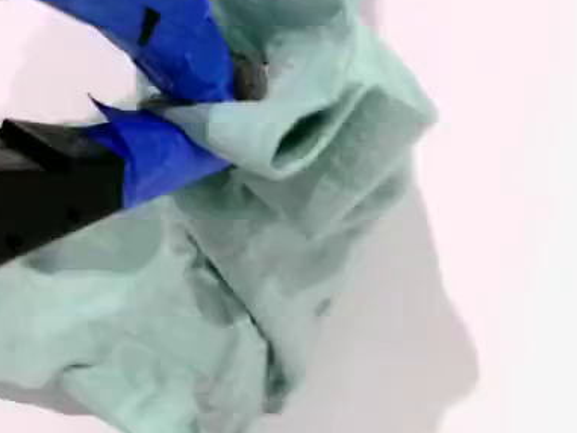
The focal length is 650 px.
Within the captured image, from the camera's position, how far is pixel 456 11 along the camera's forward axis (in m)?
0.19

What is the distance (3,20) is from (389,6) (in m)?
0.18

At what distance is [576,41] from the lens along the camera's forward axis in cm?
17.6

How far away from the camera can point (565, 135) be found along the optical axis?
0.17 meters

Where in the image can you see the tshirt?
(212, 308)

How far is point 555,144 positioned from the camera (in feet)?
0.56

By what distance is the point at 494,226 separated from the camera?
0.17 meters

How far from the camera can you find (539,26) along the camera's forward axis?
18.1 cm

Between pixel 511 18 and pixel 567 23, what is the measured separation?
0.01 meters

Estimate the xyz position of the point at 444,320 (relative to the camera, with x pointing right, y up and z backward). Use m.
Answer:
(0.041, -0.030, -0.177)

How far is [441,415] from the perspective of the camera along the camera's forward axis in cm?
17.3

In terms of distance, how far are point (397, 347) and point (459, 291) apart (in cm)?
2.4

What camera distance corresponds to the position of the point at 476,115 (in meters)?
0.18

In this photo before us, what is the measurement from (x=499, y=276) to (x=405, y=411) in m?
0.05

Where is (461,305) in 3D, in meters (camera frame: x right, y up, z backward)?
(0.045, -0.025, -0.176)
